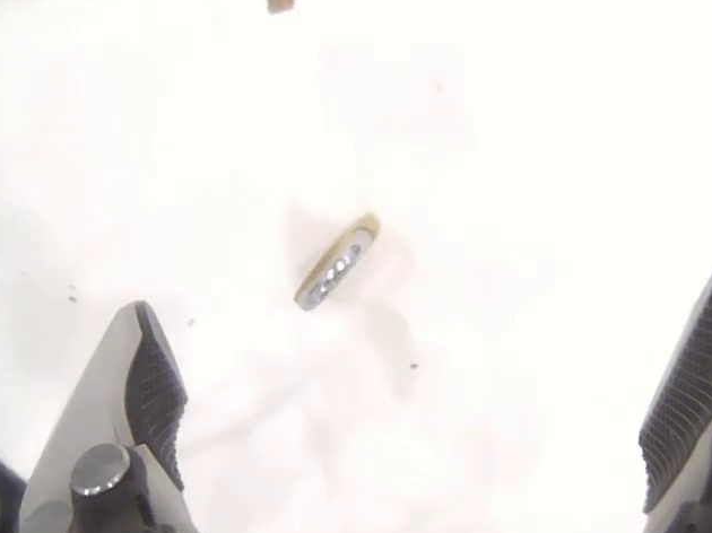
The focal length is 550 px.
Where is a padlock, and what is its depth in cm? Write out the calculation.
Position in the image: (336, 262)
Edges: (301, 307), (375, 216)
Size in the image = sqrt((375 - 301)^2 + (307 - 216)^2) = 117 px
Physical size: about 5.3 cm
Distance = focal length * physical size / size in the image = 550 * 5.3 / 117 = 24.9 cm
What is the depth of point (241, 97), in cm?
23.1
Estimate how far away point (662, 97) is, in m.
0.249
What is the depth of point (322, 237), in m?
0.246
